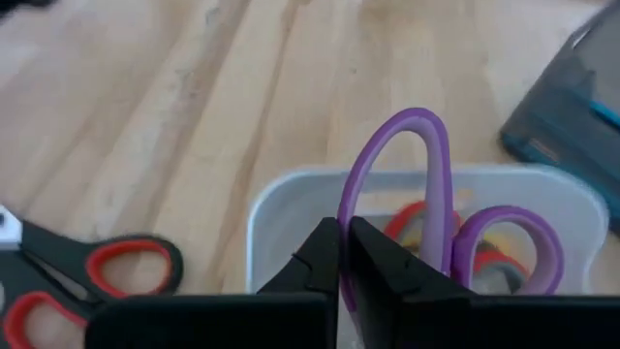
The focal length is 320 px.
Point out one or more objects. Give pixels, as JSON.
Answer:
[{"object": "white tray", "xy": [281, 208]}]

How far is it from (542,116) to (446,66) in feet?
0.30

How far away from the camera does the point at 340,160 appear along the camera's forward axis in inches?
8.63

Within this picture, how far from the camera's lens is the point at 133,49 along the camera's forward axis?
256mm

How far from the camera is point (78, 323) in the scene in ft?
0.48

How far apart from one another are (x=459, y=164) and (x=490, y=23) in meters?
0.21

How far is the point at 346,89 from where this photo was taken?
0.26 m

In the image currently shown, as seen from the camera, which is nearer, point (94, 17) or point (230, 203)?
point (230, 203)

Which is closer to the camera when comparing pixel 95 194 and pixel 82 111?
pixel 95 194

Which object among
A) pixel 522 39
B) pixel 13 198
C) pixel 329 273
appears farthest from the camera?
pixel 522 39

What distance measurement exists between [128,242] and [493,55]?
13.88 inches

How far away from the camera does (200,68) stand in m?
0.25

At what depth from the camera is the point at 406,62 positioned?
0.943 feet

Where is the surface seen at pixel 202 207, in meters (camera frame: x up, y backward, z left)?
(-0.020, -0.189, 0.066)

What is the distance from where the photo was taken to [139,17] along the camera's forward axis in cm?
27.9

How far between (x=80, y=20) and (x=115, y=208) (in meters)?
0.20

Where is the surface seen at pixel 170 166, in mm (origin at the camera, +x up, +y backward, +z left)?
(6, -202, 92)

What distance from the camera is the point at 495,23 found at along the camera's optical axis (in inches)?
13.50
